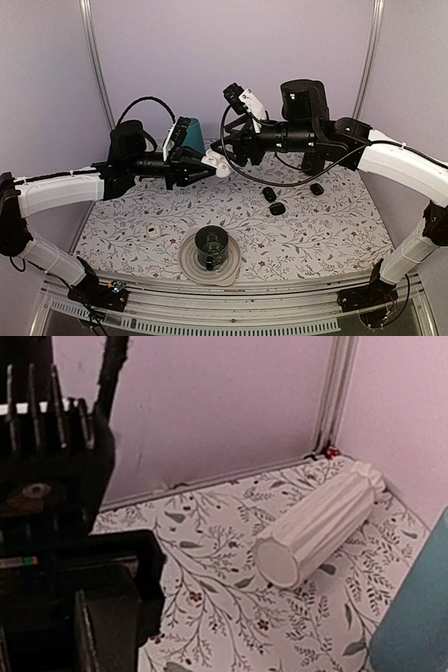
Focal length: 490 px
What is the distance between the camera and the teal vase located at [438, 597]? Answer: 423 mm.
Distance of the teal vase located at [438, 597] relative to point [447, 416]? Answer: 334 mm.
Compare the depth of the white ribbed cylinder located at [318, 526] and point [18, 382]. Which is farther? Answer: The white ribbed cylinder located at [318, 526].
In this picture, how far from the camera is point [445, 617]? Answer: 428 mm.
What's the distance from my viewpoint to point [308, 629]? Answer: 569 mm.
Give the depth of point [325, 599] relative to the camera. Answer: 608 mm.
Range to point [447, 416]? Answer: 650 mm.
